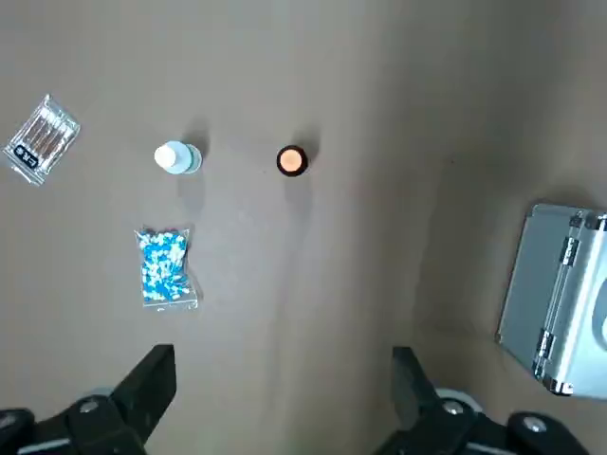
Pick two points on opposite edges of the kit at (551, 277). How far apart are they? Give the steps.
Real size ~ 26.5 cm
Endpoints: (551, 204), (551, 391)
Size in pixels = 391 - 204 = 187 px
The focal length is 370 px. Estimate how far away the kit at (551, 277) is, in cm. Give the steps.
Depth = focal length * real size / size in pixels = 370 * 26.5 / 187 = 52.4 cm
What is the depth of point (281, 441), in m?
0.667
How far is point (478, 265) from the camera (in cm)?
61.0
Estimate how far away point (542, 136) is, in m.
0.576
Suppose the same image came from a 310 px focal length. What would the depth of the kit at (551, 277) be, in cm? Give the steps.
Depth = focal length * real size / size in pixels = 310 * 26.5 / 187 = 43.9 cm
